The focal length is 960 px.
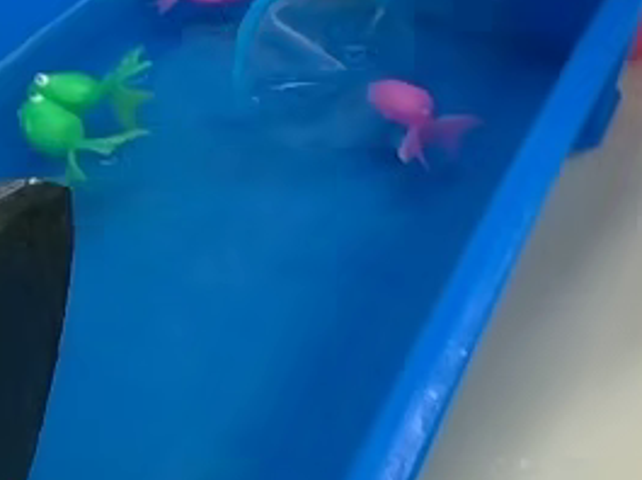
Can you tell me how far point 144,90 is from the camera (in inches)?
12.36

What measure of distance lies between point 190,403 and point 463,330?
82mm

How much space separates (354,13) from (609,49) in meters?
0.13

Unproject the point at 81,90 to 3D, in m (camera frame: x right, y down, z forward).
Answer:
(-0.074, -0.046, 0.293)

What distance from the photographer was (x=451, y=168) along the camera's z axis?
29.2 centimetres

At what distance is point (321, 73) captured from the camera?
32.5 cm

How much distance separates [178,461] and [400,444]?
0.256 ft

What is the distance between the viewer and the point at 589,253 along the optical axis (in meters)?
0.28

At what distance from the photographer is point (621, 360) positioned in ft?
0.83

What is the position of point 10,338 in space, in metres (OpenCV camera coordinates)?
(-0.025, 0.008, 0.077)

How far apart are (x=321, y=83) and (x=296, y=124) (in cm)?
2.5

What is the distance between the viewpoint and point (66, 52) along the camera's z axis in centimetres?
32.0

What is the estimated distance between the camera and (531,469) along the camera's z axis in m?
0.23

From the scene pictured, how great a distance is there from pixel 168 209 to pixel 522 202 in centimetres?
11.7

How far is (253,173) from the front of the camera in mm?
287

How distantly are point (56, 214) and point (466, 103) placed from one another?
241mm

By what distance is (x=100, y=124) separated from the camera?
0.30 meters

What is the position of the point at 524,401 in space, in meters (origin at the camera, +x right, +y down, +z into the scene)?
(0.051, 0.041, 0.239)
